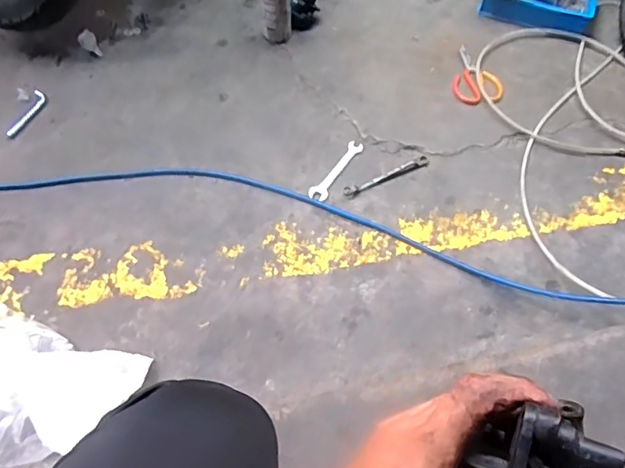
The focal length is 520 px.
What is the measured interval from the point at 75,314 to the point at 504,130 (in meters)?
0.868

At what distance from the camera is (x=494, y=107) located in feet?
3.466

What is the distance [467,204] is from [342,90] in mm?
357

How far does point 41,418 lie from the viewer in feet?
2.525

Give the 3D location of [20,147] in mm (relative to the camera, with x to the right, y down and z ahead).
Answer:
(-553, -163, 1022)

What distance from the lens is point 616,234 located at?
3.089ft

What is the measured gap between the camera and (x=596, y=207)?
96.7cm

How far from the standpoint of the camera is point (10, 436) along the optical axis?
73.8 cm

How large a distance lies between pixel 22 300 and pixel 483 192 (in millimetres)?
838

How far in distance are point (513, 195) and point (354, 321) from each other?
0.403 meters

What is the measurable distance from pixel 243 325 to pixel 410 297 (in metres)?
0.291

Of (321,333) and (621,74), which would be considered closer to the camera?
(321,333)

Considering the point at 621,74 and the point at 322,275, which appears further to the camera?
the point at 621,74

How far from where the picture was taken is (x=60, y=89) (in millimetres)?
1081

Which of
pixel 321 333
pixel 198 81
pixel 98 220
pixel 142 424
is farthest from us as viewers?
pixel 198 81

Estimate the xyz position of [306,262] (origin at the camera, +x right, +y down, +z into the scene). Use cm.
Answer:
(-0.9, 5.2, 92.4)

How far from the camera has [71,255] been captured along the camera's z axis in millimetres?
916

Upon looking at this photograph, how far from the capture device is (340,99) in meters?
1.088

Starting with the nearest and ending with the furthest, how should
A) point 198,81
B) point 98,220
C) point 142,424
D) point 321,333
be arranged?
1. point 142,424
2. point 321,333
3. point 98,220
4. point 198,81

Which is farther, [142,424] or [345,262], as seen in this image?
[345,262]

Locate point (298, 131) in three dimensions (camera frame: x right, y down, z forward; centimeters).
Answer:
(-2.8, -20.7, 106.1)

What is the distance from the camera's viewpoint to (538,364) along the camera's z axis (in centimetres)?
69.8

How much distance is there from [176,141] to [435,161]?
50.8 centimetres
